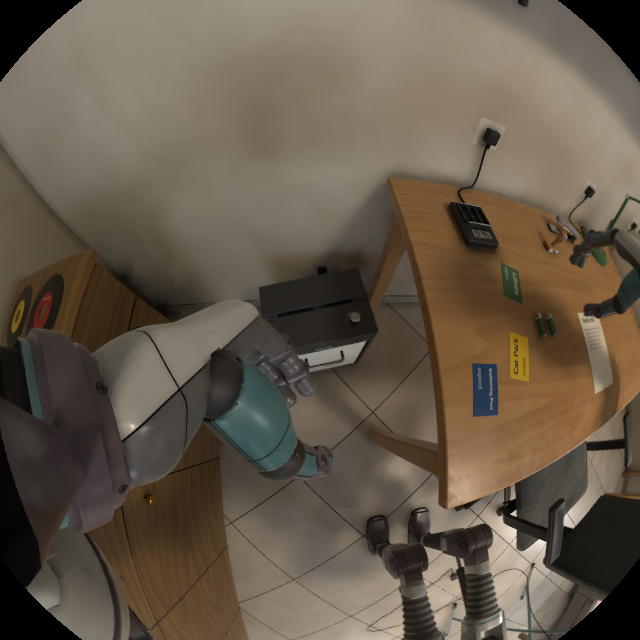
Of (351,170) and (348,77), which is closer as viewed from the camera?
(348,77)

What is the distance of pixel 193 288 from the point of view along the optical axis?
3.249 ft

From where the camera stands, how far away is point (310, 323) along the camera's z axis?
0.68 metres

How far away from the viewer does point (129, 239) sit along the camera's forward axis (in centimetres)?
63.2

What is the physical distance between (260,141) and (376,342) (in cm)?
94.1

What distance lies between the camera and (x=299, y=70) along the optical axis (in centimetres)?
26.7

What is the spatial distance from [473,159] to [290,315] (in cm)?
66.9

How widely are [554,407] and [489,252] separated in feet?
1.15

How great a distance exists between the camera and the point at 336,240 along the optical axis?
0.76 metres

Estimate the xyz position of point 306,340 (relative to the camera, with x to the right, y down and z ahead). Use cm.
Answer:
(-3.7, 5.6, 65.8)

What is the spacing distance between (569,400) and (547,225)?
0.53 metres

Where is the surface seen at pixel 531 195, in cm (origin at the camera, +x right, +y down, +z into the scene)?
(67.1, -39.5, 47.7)

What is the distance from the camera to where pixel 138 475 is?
4.7 cm

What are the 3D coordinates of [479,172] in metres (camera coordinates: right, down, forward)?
(0.411, -0.380, 0.441)

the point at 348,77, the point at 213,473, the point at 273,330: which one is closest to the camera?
the point at 273,330

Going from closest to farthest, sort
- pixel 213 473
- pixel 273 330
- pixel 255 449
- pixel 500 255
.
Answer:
pixel 255 449 < pixel 273 330 < pixel 500 255 < pixel 213 473

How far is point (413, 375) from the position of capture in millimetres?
1044

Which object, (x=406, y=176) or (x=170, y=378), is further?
(x=406, y=176)

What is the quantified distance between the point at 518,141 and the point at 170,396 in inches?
30.29

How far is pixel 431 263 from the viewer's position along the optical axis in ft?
1.30

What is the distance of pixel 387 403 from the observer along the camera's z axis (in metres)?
1.00

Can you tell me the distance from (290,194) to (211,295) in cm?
69.3

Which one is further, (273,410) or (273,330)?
(273,330)
